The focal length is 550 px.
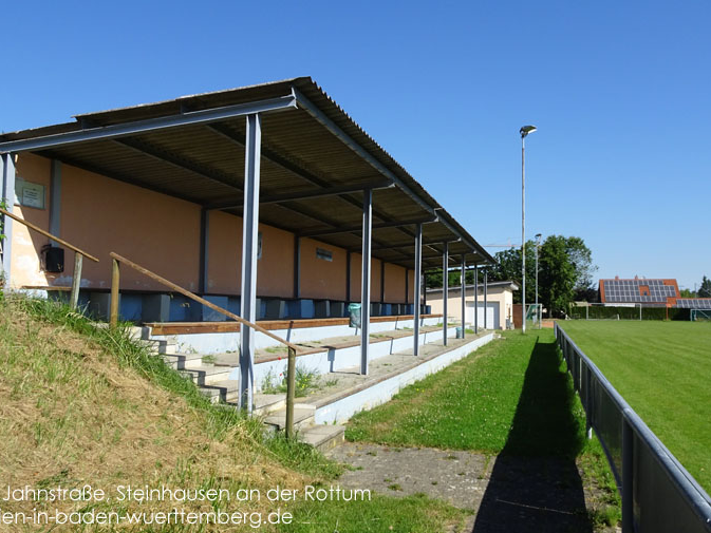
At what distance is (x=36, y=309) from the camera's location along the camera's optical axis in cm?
569

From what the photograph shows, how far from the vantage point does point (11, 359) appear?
4.55 m

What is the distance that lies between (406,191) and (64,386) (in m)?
7.18

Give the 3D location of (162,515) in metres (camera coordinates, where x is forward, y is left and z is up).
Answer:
(3.49, 1.20, -1.55)

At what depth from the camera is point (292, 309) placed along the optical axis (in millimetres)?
14607

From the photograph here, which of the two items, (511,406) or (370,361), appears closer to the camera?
(511,406)

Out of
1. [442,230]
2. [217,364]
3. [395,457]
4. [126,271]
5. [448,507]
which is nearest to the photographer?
[448,507]

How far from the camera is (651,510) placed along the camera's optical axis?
2691 millimetres

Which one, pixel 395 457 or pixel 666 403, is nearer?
pixel 395 457

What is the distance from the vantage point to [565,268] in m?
61.4

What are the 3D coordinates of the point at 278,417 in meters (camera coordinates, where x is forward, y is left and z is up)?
(5.97, 0.83, -1.62)

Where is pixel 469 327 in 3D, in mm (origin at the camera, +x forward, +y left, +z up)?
(29404, -6092, -3265)

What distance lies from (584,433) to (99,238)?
796 cm

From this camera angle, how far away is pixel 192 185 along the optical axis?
10385mm

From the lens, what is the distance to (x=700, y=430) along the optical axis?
693 cm

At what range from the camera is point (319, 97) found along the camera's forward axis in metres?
6.41

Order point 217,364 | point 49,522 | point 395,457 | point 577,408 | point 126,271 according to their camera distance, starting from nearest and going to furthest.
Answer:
1. point 49,522
2. point 395,457
3. point 217,364
4. point 577,408
5. point 126,271

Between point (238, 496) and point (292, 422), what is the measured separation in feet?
5.01

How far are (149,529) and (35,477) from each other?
78 cm

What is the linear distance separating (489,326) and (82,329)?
3371 centimetres

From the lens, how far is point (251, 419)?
5.37 m

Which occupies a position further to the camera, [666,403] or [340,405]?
[666,403]

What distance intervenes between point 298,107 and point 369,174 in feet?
11.5
